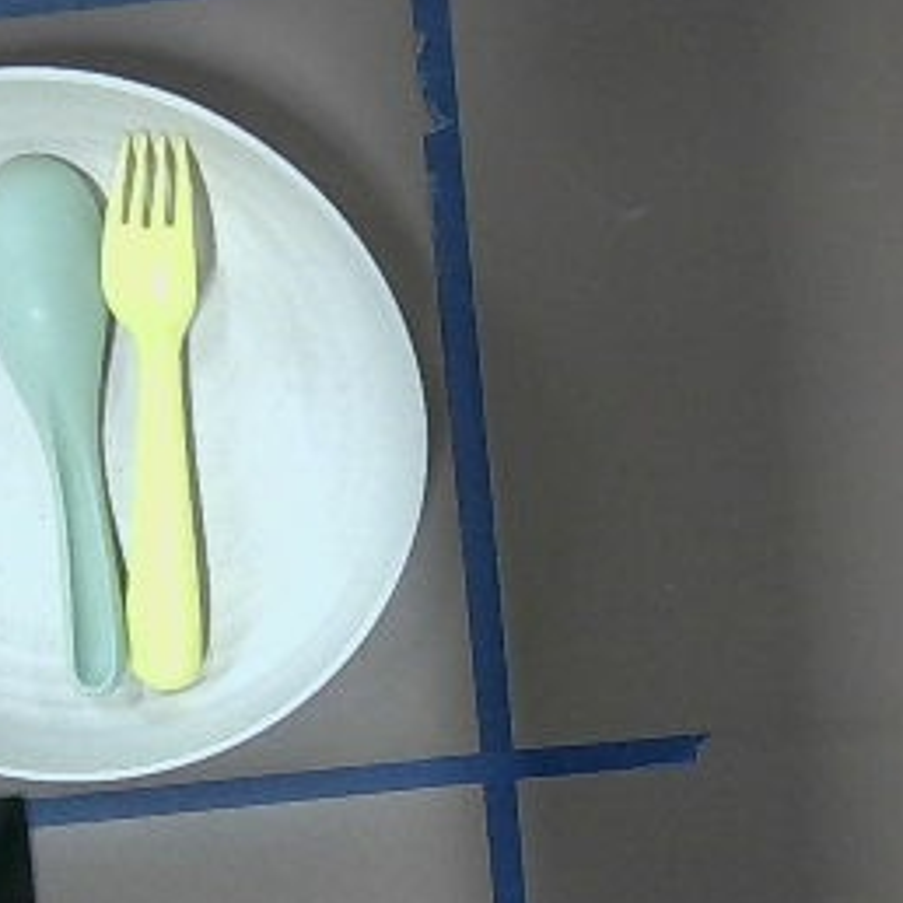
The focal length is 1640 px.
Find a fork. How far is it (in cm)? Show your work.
Location: (152, 208)
Edges: (148, 134), (158, 687)
Apparent span = sqrt((158 - 148)**2 + (687 - 134)**2) = 553 px
Physical span ~ 15.5 cm
Distance = focal length * physical span / apparent span = 1640 * 15.5 / 553 = 46.0 cm
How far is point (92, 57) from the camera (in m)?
0.433
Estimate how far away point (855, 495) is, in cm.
47.0
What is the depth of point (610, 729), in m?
0.492
